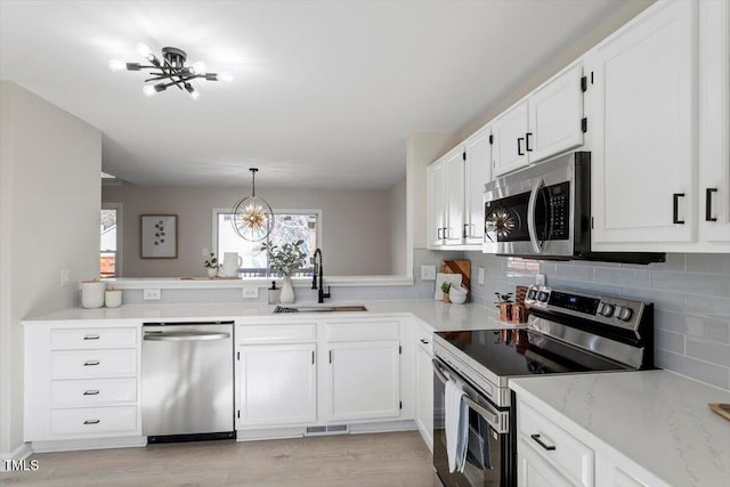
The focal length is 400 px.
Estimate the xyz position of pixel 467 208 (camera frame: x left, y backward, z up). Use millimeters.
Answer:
(-681, -2658, 236)

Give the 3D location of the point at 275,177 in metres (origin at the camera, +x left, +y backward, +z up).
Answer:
(1.35, -6.02, 1.00)

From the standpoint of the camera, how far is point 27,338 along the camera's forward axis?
8.34ft

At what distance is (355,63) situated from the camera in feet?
7.41

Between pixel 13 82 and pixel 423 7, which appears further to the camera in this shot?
pixel 13 82

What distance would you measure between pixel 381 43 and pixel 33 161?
8.05ft

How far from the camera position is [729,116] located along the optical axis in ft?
3.18

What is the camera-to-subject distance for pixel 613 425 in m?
1.05

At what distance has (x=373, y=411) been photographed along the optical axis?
2.82 m

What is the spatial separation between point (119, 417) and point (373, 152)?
3294mm

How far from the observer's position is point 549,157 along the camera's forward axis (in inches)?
68.6

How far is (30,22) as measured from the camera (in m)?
1.84

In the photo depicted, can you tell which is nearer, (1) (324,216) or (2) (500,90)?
(2) (500,90)

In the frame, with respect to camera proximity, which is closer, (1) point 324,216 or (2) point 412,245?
(2) point 412,245

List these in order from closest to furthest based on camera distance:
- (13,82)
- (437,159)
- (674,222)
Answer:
(674,222) < (13,82) < (437,159)

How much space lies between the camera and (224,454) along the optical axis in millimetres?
2594

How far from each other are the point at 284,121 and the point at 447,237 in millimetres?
1661

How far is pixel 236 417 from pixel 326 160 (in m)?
3.11

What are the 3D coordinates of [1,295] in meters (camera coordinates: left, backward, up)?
(2.25, -2.46, -0.32)

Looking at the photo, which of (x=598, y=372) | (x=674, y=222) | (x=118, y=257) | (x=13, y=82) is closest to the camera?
(x=674, y=222)

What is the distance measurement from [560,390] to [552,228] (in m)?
0.62

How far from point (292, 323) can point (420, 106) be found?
182 centimetres

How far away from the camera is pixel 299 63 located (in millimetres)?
2260
